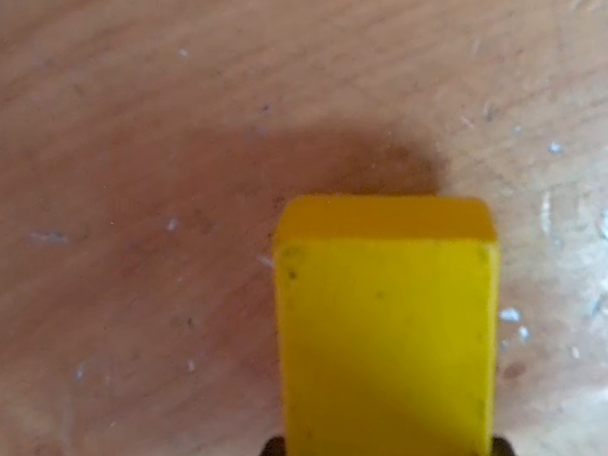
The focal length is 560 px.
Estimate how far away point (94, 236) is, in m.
0.099
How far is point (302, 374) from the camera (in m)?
0.077
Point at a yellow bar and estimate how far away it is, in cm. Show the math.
Location: (403, 434)
Endpoints: (286, 431), (489, 431)
Apparent span = 489 − 286 = 203 px
Real span ≈ 2.8 cm
Depth = focal length × real span ÷ apparent span = 560 × 2.8 ÷ 203 = 7.7 cm
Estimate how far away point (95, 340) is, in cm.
10.4
